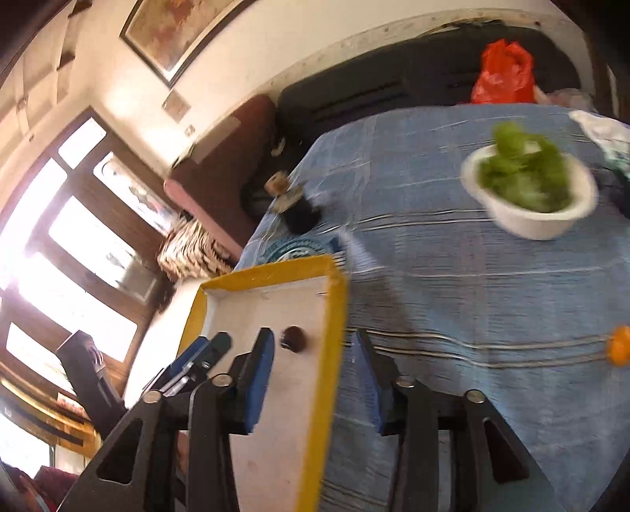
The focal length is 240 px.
the spot at x=117, y=348 ↔ the spot at x=344, y=167 distance (m) ... 3.23
the spot at x=117, y=348 depth value (m) ... 2.18
the spot at x=163, y=102 z distance from camera (m) ... 1.61
point-to-point distance the spot at x=163, y=102–the spot at x=341, y=404 (m) ... 2.72
